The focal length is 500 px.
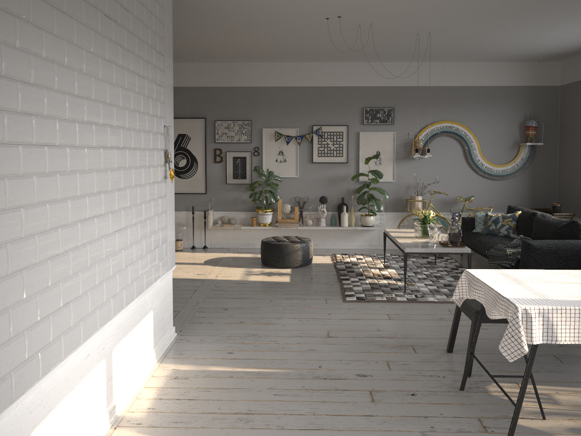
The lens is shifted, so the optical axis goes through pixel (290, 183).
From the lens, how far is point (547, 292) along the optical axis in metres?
2.69

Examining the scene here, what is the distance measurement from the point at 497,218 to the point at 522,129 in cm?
188

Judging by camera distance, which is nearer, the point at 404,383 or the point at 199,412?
the point at 199,412

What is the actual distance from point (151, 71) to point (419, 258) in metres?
5.12

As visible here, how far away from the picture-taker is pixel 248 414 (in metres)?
2.95

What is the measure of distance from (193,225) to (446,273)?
3984 mm

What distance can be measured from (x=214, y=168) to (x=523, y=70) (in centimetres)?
519

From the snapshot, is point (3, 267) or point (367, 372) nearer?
point (3, 267)

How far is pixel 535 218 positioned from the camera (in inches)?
251

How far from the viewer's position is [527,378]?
2507mm

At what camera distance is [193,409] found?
300 cm

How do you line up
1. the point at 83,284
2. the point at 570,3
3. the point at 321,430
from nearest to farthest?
1. the point at 83,284
2. the point at 321,430
3. the point at 570,3

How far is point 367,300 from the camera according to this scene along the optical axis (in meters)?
5.20

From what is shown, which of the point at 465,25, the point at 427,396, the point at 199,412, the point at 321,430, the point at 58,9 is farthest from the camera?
the point at 465,25

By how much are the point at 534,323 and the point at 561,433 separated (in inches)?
32.0

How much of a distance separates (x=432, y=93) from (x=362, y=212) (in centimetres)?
220

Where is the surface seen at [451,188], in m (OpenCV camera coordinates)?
(2.60, 0.07, 8.10)

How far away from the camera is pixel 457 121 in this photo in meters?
8.03

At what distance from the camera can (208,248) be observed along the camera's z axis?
818 cm

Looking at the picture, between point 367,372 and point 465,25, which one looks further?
point 465,25

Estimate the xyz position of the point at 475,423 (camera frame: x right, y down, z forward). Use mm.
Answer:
(1050, 1360, 2845)

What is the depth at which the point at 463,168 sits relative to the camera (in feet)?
26.5

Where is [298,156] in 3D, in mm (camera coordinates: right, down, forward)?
(133, -441, 8120)
